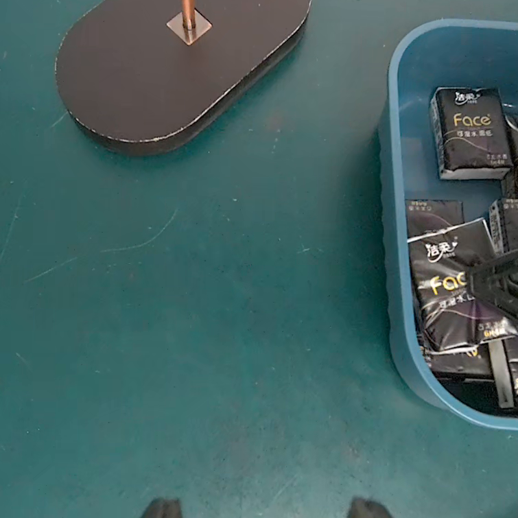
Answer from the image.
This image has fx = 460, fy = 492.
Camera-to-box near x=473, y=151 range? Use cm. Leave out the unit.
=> 31.8
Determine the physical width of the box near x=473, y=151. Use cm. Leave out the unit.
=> 5.0
